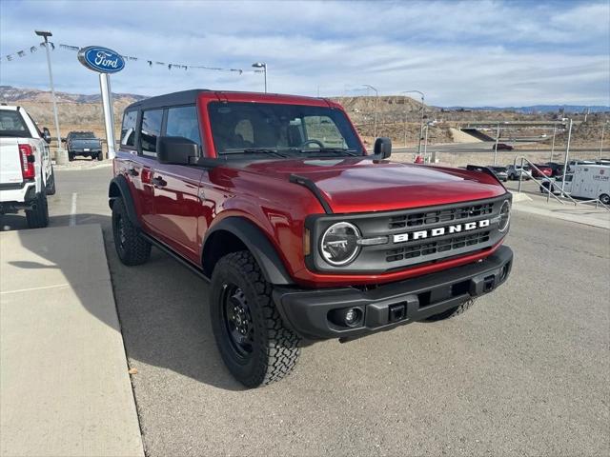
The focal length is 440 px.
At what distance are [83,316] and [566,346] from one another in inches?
160

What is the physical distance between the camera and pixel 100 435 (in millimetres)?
2424

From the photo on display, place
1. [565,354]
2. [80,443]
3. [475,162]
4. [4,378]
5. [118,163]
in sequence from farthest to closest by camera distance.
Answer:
1. [475,162]
2. [118,163]
3. [565,354]
4. [4,378]
5. [80,443]

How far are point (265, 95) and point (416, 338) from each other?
2470 millimetres

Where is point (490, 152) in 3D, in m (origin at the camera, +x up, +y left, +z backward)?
(9.29, -22.73, -54.53)

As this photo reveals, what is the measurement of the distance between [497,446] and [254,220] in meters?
1.87

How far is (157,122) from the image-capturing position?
446cm

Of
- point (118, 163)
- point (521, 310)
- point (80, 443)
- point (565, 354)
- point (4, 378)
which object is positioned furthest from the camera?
point (118, 163)

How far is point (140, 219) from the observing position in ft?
16.0

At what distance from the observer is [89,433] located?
2.43 meters

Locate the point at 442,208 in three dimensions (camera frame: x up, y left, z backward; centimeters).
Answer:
(12, -82, -266)

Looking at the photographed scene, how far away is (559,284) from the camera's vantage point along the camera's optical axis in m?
5.13

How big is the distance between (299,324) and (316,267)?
33 cm

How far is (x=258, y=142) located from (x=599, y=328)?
342 centimetres

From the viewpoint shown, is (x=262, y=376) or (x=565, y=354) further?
(x=565, y=354)

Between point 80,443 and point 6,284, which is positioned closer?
point 80,443

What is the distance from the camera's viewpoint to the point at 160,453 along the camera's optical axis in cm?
236

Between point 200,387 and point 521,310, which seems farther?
point 521,310

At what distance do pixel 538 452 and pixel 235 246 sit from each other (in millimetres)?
2183

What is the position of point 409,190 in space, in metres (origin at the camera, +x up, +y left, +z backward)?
(0.22, -0.62, -2.64)

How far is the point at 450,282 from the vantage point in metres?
2.73

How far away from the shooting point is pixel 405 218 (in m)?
2.54

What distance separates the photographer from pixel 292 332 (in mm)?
2664
